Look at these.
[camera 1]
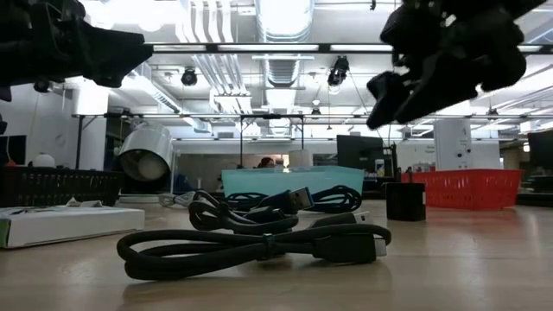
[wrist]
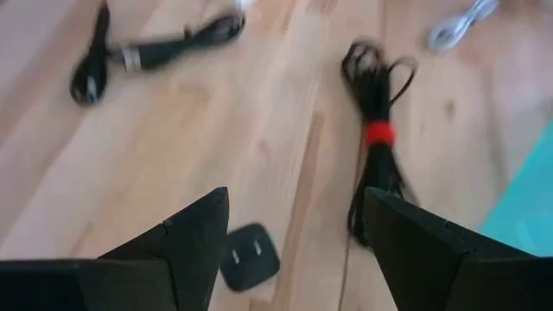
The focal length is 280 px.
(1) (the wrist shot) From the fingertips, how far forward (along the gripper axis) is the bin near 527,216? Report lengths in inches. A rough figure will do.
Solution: Approximately 4 inches.
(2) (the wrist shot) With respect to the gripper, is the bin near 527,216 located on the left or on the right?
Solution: Right.
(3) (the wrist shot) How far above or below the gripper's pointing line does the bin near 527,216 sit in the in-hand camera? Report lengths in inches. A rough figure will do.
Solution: 3 inches down.
